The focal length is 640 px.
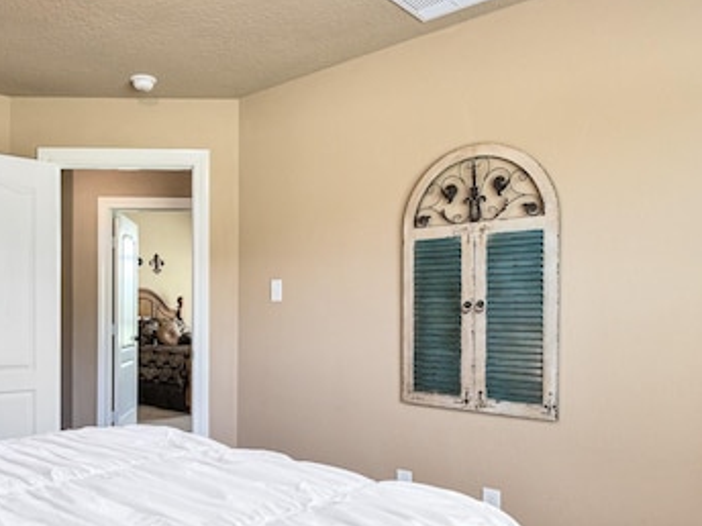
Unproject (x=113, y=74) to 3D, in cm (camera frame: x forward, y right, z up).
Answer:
(323, -123, 97)

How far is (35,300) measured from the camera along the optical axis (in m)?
3.22

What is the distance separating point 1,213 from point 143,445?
6.33 feet

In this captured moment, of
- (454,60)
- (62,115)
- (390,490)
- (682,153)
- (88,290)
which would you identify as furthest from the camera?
(88,290)

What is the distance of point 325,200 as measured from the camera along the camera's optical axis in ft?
11.1

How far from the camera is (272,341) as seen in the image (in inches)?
139

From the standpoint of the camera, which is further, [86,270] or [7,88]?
[86,270]

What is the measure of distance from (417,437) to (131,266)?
3.51 m

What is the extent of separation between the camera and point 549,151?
8.89 feet

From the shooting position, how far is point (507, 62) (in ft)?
9.35

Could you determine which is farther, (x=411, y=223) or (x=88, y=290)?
(x=88, y=290)

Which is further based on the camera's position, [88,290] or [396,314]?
[88,290]

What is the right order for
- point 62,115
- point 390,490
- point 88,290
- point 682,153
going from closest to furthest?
1. point 390,490
2. point 682,153
3. point 62,115
4. point 88,290

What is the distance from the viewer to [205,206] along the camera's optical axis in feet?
12.0

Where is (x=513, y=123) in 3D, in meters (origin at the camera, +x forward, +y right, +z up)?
(2.81, 0.64, 0.56)

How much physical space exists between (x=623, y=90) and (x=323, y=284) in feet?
5.05

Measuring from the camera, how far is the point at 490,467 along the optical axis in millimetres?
2749

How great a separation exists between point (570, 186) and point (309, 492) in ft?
5.60

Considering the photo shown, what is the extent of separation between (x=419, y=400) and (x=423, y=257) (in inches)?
25.4

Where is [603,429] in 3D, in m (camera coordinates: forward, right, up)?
(2.52, 0.91, -0.62)

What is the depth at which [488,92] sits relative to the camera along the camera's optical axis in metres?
2.88

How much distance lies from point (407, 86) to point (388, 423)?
157 centimetres

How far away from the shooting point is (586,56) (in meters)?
2.67
